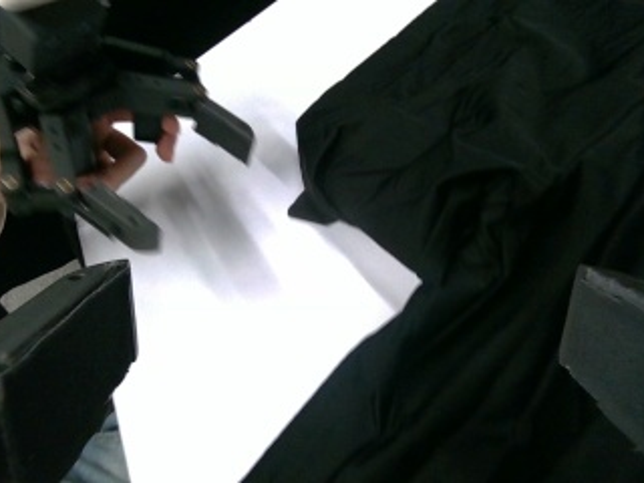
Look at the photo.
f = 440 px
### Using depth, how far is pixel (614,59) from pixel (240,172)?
232 millimetres

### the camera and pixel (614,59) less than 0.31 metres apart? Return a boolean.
true

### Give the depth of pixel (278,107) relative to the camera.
347 millimetres

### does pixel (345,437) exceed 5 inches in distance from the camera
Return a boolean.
true

